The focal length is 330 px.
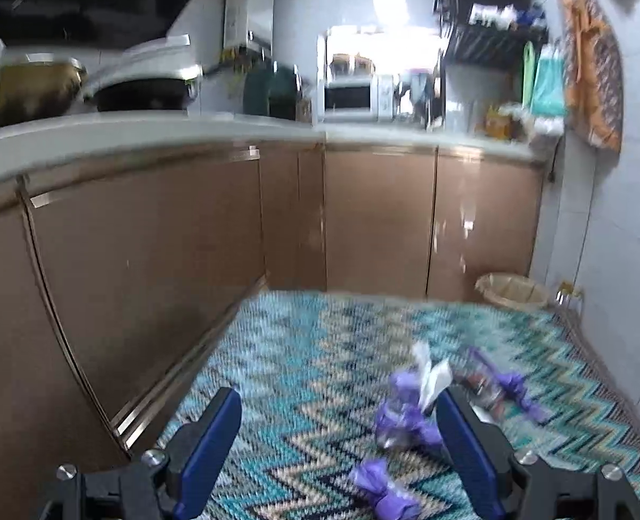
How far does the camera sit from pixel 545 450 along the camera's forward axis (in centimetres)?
23.4

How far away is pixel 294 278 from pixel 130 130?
753 mm

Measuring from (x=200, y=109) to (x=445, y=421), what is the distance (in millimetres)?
1574

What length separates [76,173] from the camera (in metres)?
0.28

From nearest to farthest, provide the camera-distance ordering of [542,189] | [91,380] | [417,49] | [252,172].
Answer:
[91,380] < [252,172] < [542,189] < [417,49]

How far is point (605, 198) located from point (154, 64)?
1.69 meters

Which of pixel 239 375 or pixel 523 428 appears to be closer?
pixel 523 428

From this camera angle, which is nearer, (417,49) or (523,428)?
(523,428)

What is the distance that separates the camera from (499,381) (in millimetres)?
317

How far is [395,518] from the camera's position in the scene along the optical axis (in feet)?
0.58

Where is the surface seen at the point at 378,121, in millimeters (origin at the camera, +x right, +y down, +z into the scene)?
(305, -771, 1661)

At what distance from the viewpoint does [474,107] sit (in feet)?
5.02

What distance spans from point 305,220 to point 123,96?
72.3 centimetres

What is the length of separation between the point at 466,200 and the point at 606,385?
1.00m

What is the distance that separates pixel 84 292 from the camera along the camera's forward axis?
1.013 feet

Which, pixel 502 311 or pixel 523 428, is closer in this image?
pixel 523 428

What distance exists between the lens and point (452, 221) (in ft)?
4.06

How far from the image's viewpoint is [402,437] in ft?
0.87

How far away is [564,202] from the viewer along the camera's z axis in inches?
36.23

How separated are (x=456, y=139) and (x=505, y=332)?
92.7 cm

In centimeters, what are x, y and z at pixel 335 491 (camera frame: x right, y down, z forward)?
(1.0, 19.8, 22.9)

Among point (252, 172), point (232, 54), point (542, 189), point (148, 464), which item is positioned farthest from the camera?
point (232, 54)

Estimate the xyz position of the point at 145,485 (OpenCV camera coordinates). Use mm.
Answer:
(-45, 54, 58)
